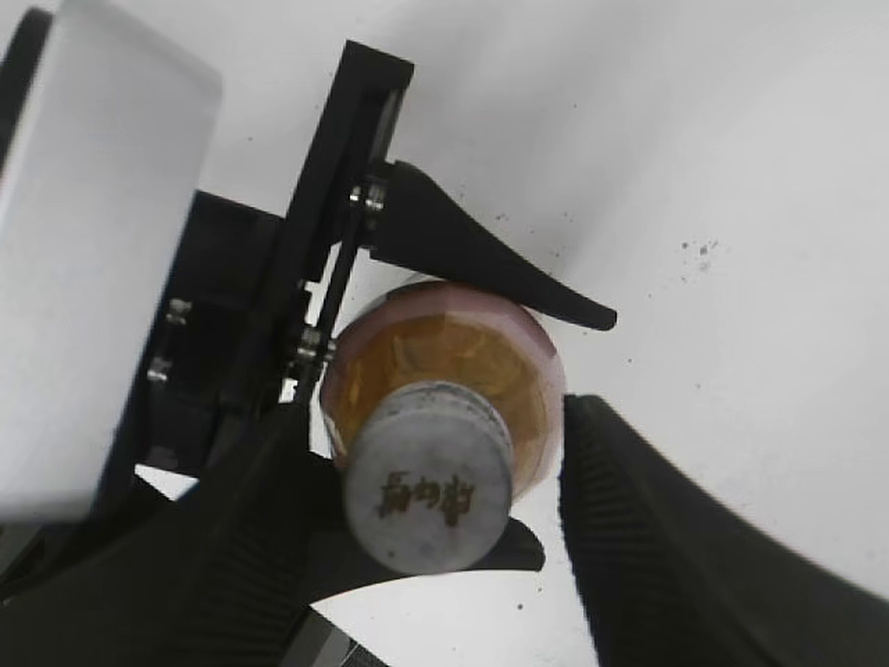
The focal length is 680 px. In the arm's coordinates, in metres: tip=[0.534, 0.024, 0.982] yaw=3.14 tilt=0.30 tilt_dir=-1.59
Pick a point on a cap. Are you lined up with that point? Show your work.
Cap: pixel (425, 495)
Where the gripper would land: (441, 450)
Offset right in the picture ≈ -0.003 m
Offset up in the picture ≈ -0.008 m
Picture right, in the arm's axes = (cos(yaw), sin(yaw)) = (cos(3.14), sin(3.14)) = (-1.000, 0.002)
Picture up, in the arm's axes = (-sin(yaw), cos(yaw)) = (-0.002, -1.000)
Move = offset right × picture right + offset up × picture up = -0.003 × (-1.000, 0.002) + (-0.008) × (-0.002, -1.000) = (0.003, 0.008) m
Goal = tip + move = (0.534, 0.024) + (0.003, 0.008) = (0.537, 0.032) m
Distance to move = √(0.003² + 0.008²) = 0.009 m
Lined up (within 0.02 m)? 0.009 < 0.02, so yes
